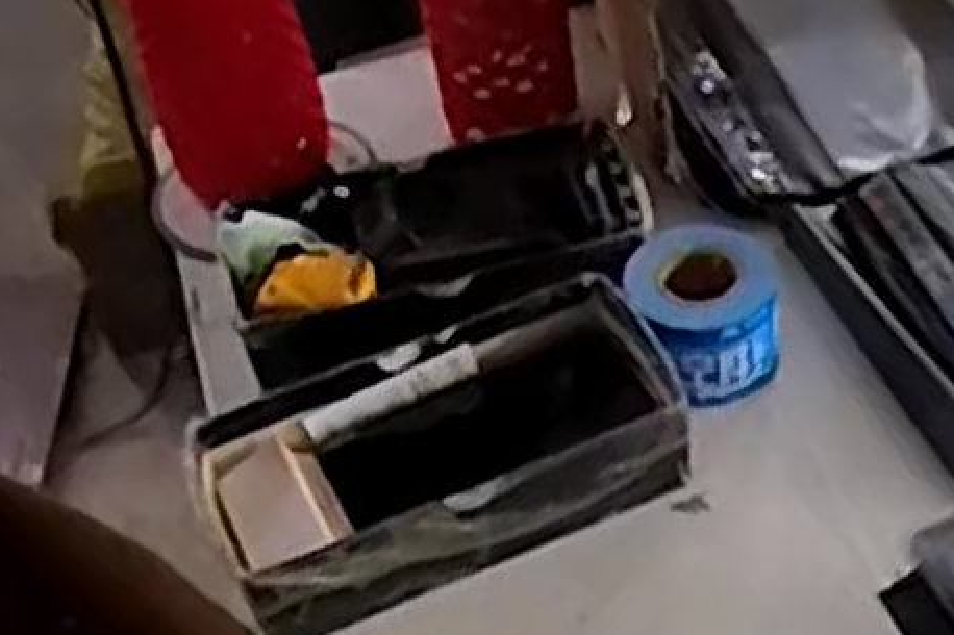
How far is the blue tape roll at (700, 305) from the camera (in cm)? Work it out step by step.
Edge pixels: (700, 223), (700, 408)
Physical span: about 9.4 cm
Span in pixels = 408 - 223 = 185 px
Focal length: about 1600 px
Depth = focal length * physical span / span in pixels = 1600 * 9.4 / 185 = 81.3 cm
